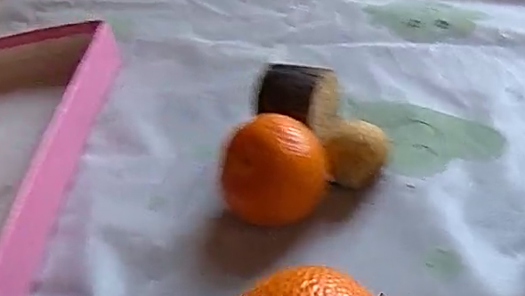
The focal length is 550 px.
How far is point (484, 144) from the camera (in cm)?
22.4
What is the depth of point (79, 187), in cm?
23.4
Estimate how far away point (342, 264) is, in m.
0.192
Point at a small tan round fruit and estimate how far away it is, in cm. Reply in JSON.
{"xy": [358, 148], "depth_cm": 20.6}
